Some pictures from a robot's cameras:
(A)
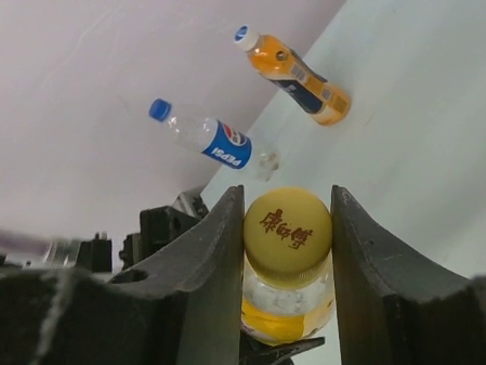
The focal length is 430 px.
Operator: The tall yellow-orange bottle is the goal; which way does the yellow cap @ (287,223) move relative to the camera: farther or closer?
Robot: farther
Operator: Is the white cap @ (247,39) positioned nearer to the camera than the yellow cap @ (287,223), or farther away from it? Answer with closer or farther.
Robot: farther
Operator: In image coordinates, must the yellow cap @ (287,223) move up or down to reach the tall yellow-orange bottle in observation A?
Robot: up
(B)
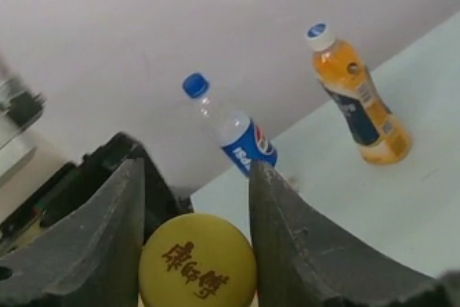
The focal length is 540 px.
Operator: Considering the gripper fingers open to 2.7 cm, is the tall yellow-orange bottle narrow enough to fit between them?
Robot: no
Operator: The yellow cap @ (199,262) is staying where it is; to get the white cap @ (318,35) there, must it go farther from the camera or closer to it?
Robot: closer
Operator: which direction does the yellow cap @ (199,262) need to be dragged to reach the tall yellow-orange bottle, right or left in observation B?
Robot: right
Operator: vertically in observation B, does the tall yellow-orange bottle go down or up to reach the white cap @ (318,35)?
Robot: up
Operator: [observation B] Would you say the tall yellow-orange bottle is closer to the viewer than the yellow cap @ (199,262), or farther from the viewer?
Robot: farther
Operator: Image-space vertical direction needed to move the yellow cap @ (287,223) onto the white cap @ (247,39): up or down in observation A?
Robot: up
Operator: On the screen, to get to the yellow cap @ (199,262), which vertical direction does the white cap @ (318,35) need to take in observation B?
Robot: down
